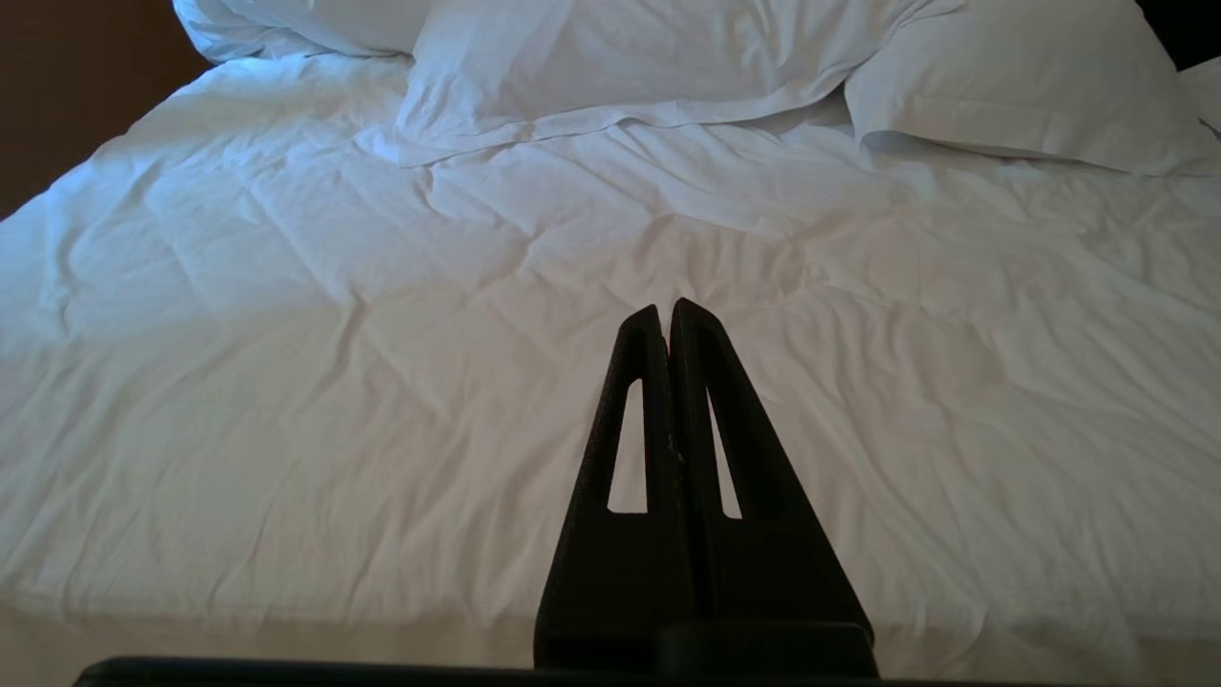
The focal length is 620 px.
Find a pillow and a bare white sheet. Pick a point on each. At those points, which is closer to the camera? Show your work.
Pillow: pixel (1015, 77), depth: about 73.1 cm
Bare white sheet: pixel (311, 321), depth: about 59.2 cm
Comparison: 59.2 < 73.1
Closer: bare white sheet
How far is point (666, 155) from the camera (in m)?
0.819
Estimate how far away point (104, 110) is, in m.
1.630
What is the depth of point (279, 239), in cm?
69.3
